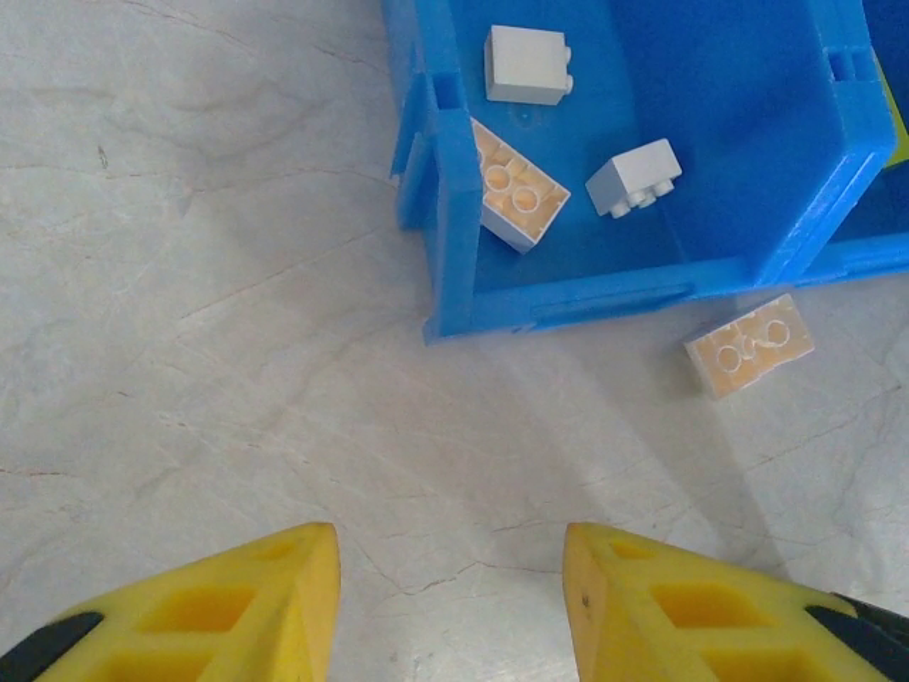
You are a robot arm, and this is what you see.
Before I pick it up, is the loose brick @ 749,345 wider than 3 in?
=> No
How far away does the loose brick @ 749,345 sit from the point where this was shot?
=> Roughly 0.276 m
